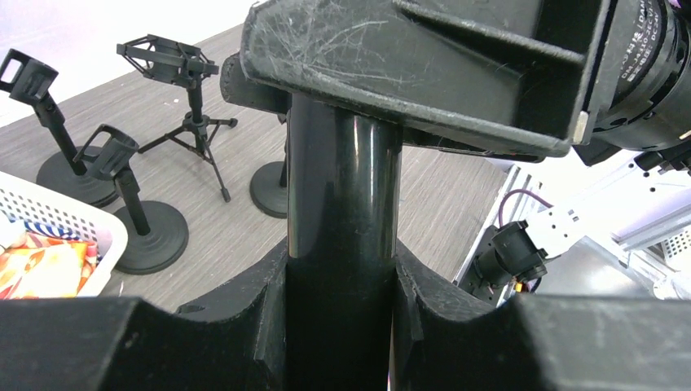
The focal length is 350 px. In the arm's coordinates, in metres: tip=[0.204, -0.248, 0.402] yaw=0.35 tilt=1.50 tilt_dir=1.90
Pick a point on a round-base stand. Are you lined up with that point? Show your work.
Round-base stand: pixel (154, 250)
Going straight down, the gripper lands at: (339, 239)
Offset right in the image ≈ -0.173 m
Offset up in the image ≈ 0.150 m (as if seen from straight overhead; perspective puts the point's pixel below the landing spot)
Image right, in the arm's axes = (cos(yaw), sin(yaw)) = (cos(0.35), sin(0.35)) = (0.939, 0.343)
Image up, in the arm's axes = (-sin(yaw), cos(yaw)) = (-0.343, 0.939)
Move = offset right × image right + offset up × image up = -0.173 × (0.939, 0.343) + 0.150 × (-0.343, 0.939) = (-0.214, 0.082) m
Goal = tip + move = (0.204, -0.248) + (-0.214, 0.082) = (-0.010, -0.166) m
Length of the move = √((-0.214)² + 0.082²) = 0.229 m
Lined up (within 0.02 m)? 0.229 ≥ 0.02, so no
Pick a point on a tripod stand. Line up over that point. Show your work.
Tripod stand: pixel (176, 65)
Going straight down, the gripper lands at: (339, 239)
Offset right in the image ≈ -0.137 m
Offset up in the image ≈ 0.227 m
Image right, in the arm's axes = (cos(yaw), sin(yaw)) = (cos(0.35), sin(0.35)) = (0.939, 0.343)
Image up, in the arm's axes = (-sin(yaw), cos(yaw)) = (-0.343, 0.939)
Move = offset right × image right + offset up × image up = -0.137 × (0.939, 0.343) + 0.227 × (-0.343, 0.939) = (-0.207, 0.166) m
Goal = tip + move = (0.204, -0.248) + (-0.207, 0.166) = (-0.003, -0.082) m
Length of the move = √((-0.207)² + 0.166²) = 0.265 m
Already lined up (within 0.02 m)? 0.265 ≥ 0.02, so no
